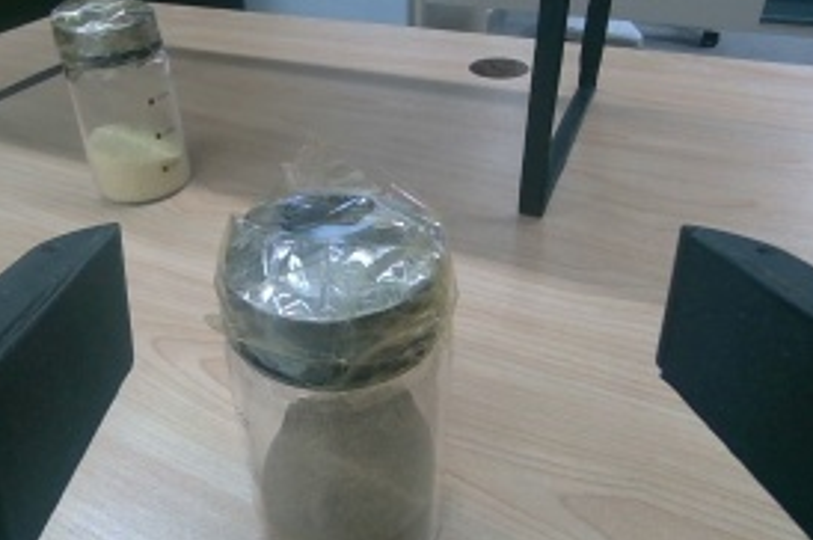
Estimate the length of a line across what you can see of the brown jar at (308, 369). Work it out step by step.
Physical span ≈ 6.1 cm
Endpoints: (229, 369), (446, 369)
Span in pixels = 446 − 229 = 217 px
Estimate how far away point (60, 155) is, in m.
0.55
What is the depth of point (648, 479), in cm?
25.3
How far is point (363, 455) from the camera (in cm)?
18.1
